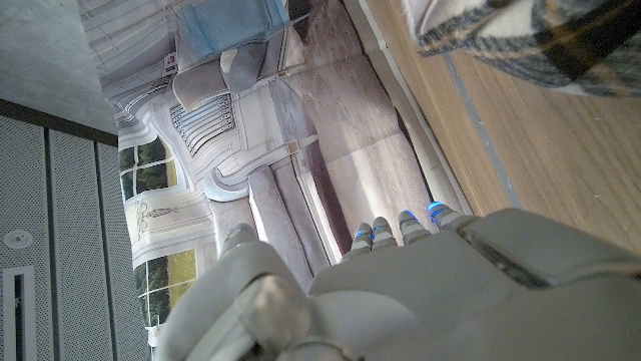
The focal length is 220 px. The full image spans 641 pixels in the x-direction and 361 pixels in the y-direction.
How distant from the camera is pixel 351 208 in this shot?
1.486 ft

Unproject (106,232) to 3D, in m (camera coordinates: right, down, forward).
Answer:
(-1.145, 0.198, 1.183)

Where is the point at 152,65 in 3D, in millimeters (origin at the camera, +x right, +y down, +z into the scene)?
(-561, -384, 737)

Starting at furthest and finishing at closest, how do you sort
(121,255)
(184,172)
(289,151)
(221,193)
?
(121,255) > (184,172) > (221,193) > (289,151)

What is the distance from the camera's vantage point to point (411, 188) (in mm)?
406

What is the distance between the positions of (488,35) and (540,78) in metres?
0.033

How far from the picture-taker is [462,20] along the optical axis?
10.8 cm

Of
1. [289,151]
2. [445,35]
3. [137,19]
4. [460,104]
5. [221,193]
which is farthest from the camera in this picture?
[137,19]

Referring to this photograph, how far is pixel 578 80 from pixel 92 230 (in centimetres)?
166.6

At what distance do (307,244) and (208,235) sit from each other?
317mm

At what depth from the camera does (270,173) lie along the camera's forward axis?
0.498m

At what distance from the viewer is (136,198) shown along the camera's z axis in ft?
2.165

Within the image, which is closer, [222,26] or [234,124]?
[234,124]

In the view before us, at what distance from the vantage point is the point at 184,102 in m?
0.601

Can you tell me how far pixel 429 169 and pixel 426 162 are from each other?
0.013 metres

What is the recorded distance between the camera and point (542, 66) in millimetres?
107

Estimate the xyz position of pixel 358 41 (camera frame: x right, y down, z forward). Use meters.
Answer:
(0.090, -0.339, 0.546)

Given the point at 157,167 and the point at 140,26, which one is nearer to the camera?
the point at 157,167

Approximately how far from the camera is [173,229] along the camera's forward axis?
2.053 feet

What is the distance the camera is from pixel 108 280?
1.122 meters

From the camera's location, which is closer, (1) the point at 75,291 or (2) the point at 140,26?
(2) the point at 140,26

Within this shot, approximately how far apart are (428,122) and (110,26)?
3.555 feet

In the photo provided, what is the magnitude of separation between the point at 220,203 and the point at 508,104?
60.9cm
